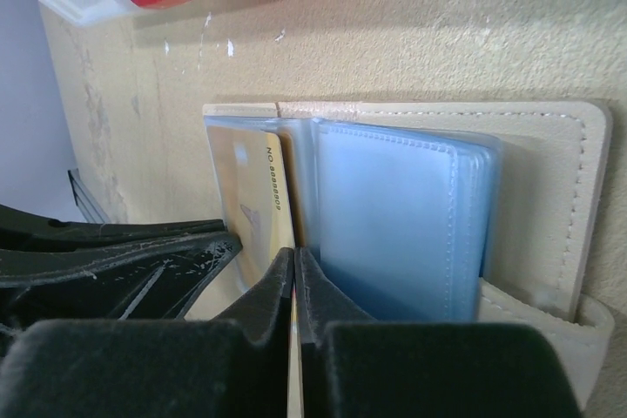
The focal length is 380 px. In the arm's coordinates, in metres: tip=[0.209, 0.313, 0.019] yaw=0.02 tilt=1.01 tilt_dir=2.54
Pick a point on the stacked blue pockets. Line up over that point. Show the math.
Stacked blue pockets: pixel (393, 219)
Going straight down, the gripper lands at: (312, 247)
Offset right in the picture: about 0.047 m
Offset up in the picture: about 0.030 m
Picture right, in the arm's axes = (cos(yaw), sin(yaw)) = (cos(0.02), sin(0.02)) = (1.000, 0.020)
Picture up, in the arm's axes = (-sin(yaw), cos(yaw)) = (-0.020, 1.000)
Move = offset right * picture right + offset up * picture up = 0.047 * (1.000, 0.020) + 0.030 * (-0.020, 1.000) = (0.046, 0.031) m
Goal = tip + move = (0.209, 0.313) + (0.046, 0.031) = (0.255, 0.344) m
Distance to move = sqrt(0.046^2 + 0.031^2) = 0.055 m
Lined up before moving (within 0.02 m)? 0.055 >= 0.02, so no
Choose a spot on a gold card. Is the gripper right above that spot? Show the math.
Gold card: pixel (248, 183)
Going straight down, the gripper lands at: (312, 247)
Offset right in the picture: about -0.031 m
Offset up in the picture: about 0.022 m
Picture right, in the arm's axes = (cos(yaw), sin(yaw)) = (cos(0.02), sin(0.02)) = (1.000, 0.020)
Picture up, in the arm's axes = (-sin(yaw), cos(yaw)) = (-0.020, 1.000)
Move = offset right * picture right + offset up * picture up = -0.031 * (1.000, 0.020) + 0.022 * (-0.020, 1.000) = (-0.031, 0.021) m
Goal = tip + move = (0.209, 0.313) + (-0.031, 0.021) = (0.178, 0.334) m
Distance to move = sqrt((-0.031)^2 + 0.021^2) = 0.037 m
Lined up (within 0.02 m)? 0.037 >= 0.02, so no
